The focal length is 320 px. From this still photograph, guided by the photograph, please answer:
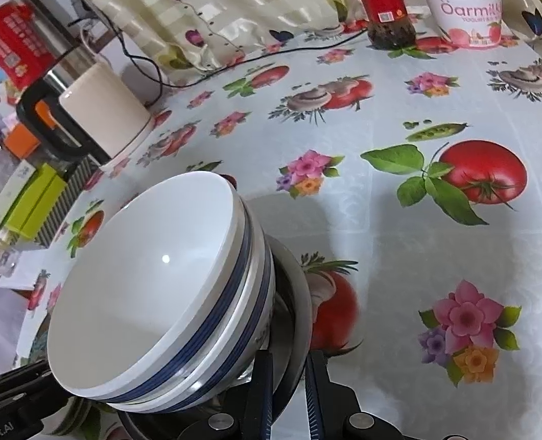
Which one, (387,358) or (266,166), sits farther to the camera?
(266,166)

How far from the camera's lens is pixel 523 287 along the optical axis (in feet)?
0.425

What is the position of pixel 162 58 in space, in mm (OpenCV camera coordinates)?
(-216, -335, 553)

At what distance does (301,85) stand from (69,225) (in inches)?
17.79

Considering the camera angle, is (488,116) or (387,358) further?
(488,116)

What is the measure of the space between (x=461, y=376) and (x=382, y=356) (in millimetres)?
45

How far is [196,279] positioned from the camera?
0.510 feet

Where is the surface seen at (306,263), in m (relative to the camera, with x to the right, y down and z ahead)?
(0.023, 0.029, 0.207)

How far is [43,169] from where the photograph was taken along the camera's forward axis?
529 millimetres

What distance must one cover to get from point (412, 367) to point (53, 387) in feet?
0.616

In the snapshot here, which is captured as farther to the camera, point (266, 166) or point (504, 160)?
point (266, 166)

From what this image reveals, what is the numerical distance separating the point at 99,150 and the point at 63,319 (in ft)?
1.527

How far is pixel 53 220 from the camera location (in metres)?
0.523

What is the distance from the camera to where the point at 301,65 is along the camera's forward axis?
42.5 centimetres

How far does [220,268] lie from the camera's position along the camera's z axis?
0.310 feet

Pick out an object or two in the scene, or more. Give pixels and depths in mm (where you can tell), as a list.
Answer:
- red-lidded jar (380, 2)
- white yogurt tub (462, 13)
- black cable (232, 64)
- cream electric kettle (99, 110): 466 mm
- red packet (8, 43)
- tablecloth (513, 288): 133 mm

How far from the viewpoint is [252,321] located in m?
0.106

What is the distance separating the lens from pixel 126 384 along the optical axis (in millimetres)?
82
